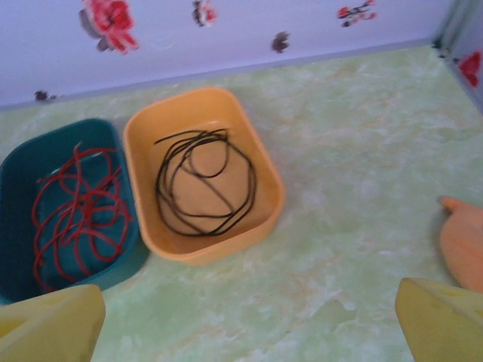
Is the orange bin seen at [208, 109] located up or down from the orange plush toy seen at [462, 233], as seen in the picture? up
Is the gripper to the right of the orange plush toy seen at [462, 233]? no
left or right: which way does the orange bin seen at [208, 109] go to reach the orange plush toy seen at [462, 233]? right
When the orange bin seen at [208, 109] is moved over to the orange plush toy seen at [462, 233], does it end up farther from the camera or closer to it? closer
